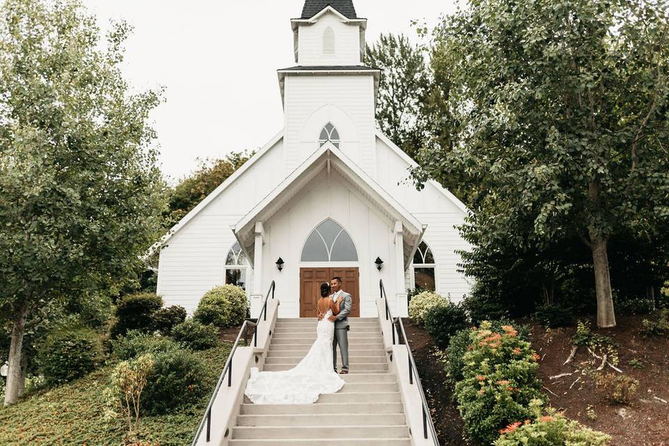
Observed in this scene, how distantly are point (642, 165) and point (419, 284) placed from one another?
38.9ft

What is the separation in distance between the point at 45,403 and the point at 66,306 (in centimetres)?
375

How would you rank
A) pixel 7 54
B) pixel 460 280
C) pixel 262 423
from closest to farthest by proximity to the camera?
1. pixel 262 423
2. pixel 7 54
3. pixel 460 280

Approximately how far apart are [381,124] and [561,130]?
25577 millimetres

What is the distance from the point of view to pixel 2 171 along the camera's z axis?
1142 centimetres

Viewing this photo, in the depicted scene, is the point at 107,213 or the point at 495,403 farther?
the point at 107,213

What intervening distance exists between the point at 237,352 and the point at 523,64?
793 centimetres

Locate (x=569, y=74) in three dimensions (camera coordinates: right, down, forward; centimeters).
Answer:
(465, -293, 1103)

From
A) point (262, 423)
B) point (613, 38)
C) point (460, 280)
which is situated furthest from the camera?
point (460, 280)

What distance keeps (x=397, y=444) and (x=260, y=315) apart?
4.11 metres

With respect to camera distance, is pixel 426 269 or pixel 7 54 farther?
pixel 426 269

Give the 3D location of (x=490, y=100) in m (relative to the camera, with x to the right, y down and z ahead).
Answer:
(3.23, -2.55, 11.56)

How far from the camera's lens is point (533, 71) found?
10.8m

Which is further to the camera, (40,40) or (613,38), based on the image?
(40,40)

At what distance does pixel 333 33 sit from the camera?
23.8 meters

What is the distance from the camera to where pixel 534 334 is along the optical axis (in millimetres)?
12062

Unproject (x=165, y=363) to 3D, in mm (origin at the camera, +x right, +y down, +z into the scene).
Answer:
(-3279, 2725, 10828)

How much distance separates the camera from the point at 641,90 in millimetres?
10859

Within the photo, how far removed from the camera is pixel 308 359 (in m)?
10.2

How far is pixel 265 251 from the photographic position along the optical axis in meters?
14.8

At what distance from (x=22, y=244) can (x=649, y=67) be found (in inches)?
514

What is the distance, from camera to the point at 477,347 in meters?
9.94

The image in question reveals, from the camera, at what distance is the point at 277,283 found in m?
14.7
